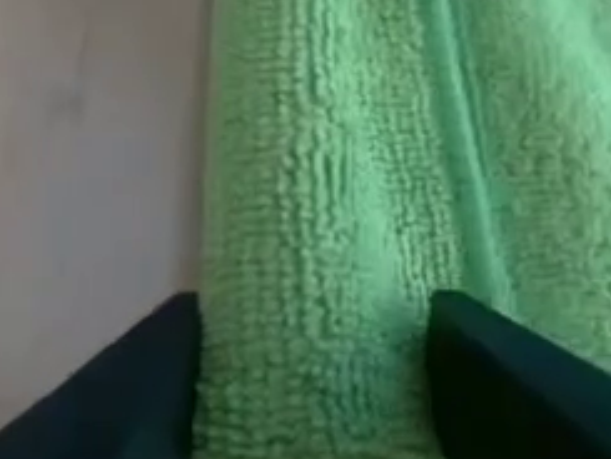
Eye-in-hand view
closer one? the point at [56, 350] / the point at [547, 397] point at [547, 397]
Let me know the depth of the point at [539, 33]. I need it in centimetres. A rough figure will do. 13
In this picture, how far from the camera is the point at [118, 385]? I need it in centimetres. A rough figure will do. 8
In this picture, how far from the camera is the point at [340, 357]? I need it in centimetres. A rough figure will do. 10
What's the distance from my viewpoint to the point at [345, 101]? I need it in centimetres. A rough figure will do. 11
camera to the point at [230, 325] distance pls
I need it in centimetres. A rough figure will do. 10
